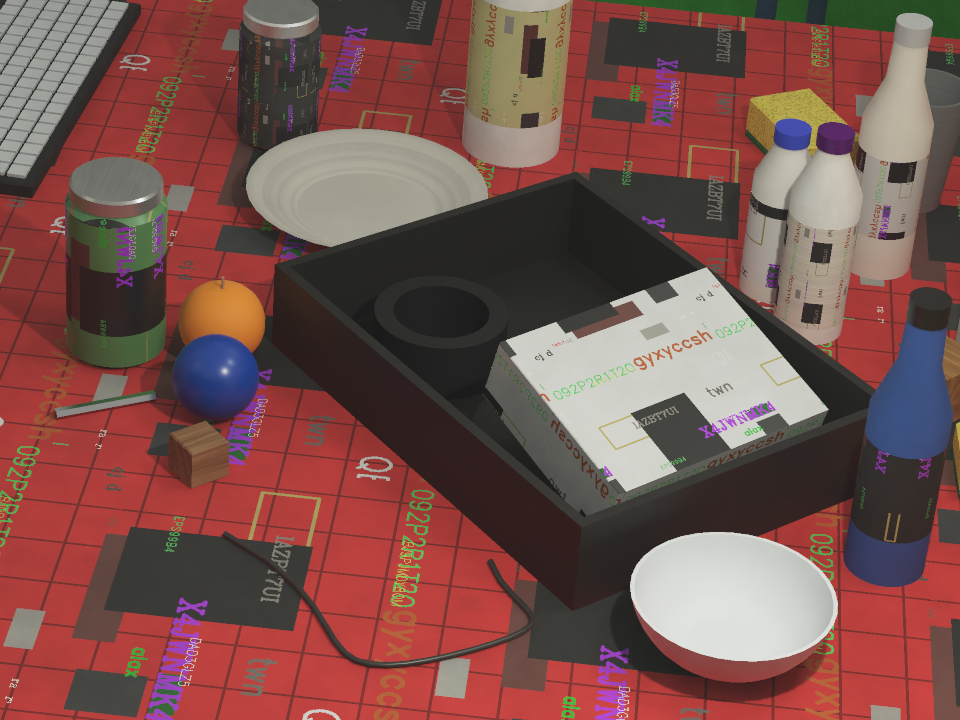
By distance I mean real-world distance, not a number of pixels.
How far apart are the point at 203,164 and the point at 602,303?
1.303 ft

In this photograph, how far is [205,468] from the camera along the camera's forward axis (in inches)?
86.71

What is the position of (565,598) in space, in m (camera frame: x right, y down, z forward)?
(0.061, 0.171, 2.117)

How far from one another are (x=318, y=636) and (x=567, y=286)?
51.1 cm

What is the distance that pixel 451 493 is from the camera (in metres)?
2.21

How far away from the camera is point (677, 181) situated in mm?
2638

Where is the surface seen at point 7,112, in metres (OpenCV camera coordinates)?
(-0.419, -0.220, 2.626)

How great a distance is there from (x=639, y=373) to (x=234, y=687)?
1.313 ft

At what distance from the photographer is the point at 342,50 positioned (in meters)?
2.80

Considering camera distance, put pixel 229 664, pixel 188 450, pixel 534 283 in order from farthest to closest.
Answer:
pixel 534 283 → pixel 188 450 → pixel 229 664

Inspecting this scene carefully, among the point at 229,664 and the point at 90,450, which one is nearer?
the point at 229,664

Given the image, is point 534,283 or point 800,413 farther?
point 534,283

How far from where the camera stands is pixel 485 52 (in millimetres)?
2589

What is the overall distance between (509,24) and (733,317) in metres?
0.43

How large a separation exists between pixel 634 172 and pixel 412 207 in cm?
21.7

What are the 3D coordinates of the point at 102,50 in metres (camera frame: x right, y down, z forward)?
(-0.349, -0.287, 2.741)

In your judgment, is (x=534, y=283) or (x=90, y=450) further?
(x=534, y=283)

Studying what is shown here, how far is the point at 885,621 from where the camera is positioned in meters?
2.13

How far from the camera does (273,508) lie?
2.19m

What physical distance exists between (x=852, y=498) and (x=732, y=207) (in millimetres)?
432

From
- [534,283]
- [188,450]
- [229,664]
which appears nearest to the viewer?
[229,664]

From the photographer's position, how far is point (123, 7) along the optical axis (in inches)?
110.58

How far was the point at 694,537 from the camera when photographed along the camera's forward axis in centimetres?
211.7
